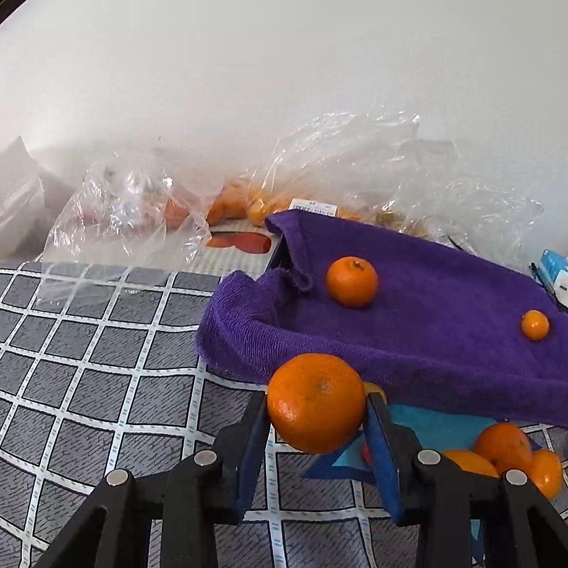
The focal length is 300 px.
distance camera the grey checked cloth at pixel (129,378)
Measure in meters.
0.15
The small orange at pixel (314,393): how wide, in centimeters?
4
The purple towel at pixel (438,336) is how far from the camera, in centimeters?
24
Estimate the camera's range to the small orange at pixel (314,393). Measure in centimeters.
10
